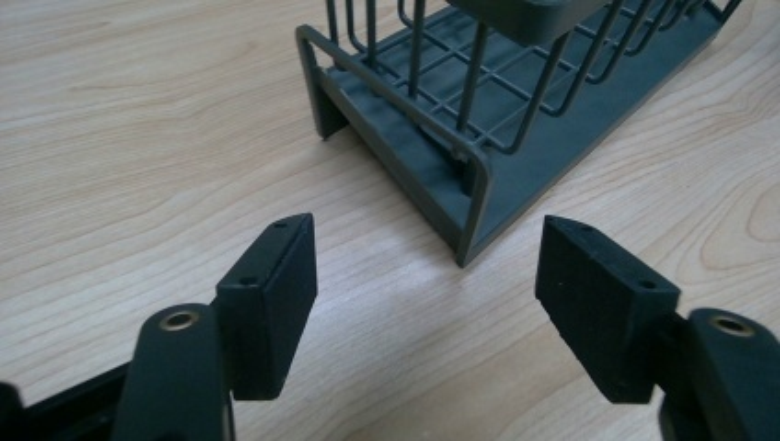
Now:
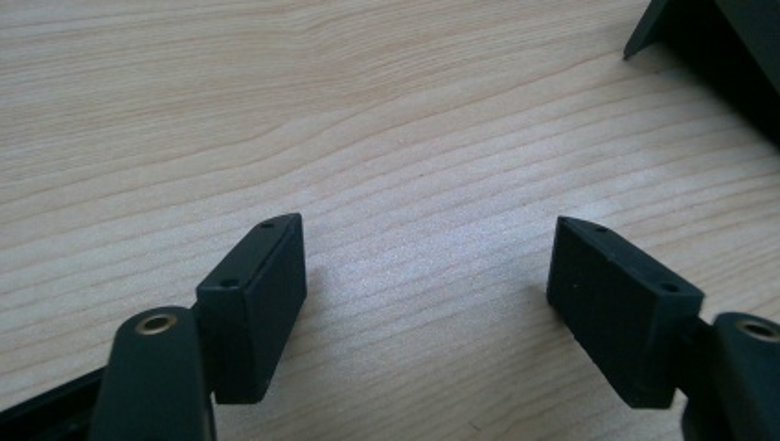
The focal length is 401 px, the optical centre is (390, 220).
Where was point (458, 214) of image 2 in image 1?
hidden
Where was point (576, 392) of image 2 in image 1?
[383, 368]
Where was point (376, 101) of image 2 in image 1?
[246, 170]
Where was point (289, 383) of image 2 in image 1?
hidden
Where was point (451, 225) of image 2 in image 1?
hidden
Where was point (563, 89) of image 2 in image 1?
hidden
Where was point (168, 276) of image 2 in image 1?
[81, 327]
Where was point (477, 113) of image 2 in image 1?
[324, 171]
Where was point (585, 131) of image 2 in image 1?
hidden
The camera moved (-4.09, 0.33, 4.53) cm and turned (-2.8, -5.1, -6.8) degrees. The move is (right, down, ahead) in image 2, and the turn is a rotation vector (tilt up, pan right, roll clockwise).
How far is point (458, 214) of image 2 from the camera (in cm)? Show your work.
Same point in image 1: hidden, so can't triangulate
Depth by eye ≈ 12.0 cm
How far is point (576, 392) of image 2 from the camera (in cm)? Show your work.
Same point in image 1: (383, 368)
Lens distortion: small
Without the rotation = (383, 368) rotated by (2.8, 5.1, 6.8) degrees = (402, 346)
Disparity in x = 402 - 576 = -174 px
Pixels from centre = 402 - 390 = 12 px
Depth = (focal length * move right - pixels from centre * move ahead) / disparity = (401 * (-4.09) - 12 * 4.53) / (-174) = (-1640.09 - 54.36) / (-174) = -1694.45 / (-174) = 9.7 cm
